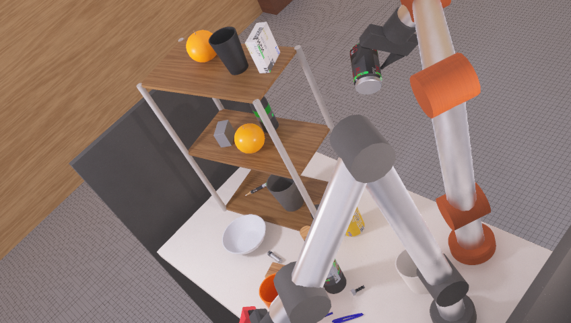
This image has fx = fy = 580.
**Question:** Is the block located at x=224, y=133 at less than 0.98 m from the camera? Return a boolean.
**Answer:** false

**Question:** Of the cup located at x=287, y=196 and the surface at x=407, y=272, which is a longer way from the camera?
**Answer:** I'd go with the cup located at x=287, y=196.

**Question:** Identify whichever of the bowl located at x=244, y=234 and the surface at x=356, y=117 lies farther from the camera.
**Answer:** That would be the bowl located at x=244, y=234.

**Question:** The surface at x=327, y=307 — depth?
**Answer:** Close to 0.97 m.

